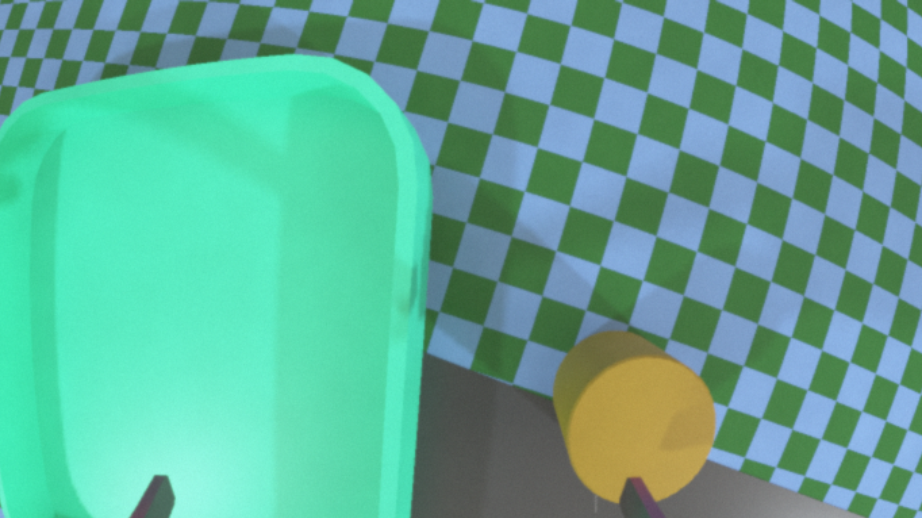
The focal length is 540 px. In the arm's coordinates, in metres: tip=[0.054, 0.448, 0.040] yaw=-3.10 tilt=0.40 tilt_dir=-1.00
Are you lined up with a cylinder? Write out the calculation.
Cylinder: at (632, 415)
Spot straight below the gripper: (439, 408)
Gap right in the picture: about 0.052 m
Gap up in the picture: about 0.013 m
Picture right, in the arm's axes = (cos(yaw), sin(yaw)) = (cos(-3.10), sin(-3.10)) = (-0.999, -0.042)
Picture up, in the arm's axes = (-sin(yaw), cos(yaw)) = (0.042, -0.999)
Move = gap right * picture right + gap up * picture up = 0.052 * (-0.999, -0.042) + 0.013 * (0.042, -0.999) = (-0.051, -0.015) m
Goal = tip + move = (0.054, 0.448) + (-0.051, -0.015) = (0.003, 0.433) m
Length of the move = sqrt((-0.051)^2 + (-0.015)^2) = 0.053 m
Lined up (within 0.02 m)? 0.053 >= 0.02, so no
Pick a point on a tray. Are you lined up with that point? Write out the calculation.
Tray: at (211, 341)
Spot straight below the gripper: (439, 408)
Gap right in the picture: about -0.080 m
Gap up in the picture: about 0.019 m
Picture right, in the arm's axes = (cos(yaw), sin(yaw)) = (cos(-3.10), sin(-3.10)) = (-0.999, -0.042)
Picture up, in the arm's axes = (-sin(yaw), cos(yaw)) = (0.042, -0.999)
Move = gap right * picture right + gap up * picture up = -0.080 * (-0.999, -0.042) + 0.019 * (0.042, -0.999) = (0.081, -0.016) m
Goal = tip + move = (0.054, 0.448) + (0.081, -0.016) = (0.135, 0.432) m
Length of the move = sqrt(0.081^2 + (-0.016)^2) = 0.083 m
Lined up (within 0.02 m)? 0.083 >= 0.02, so no
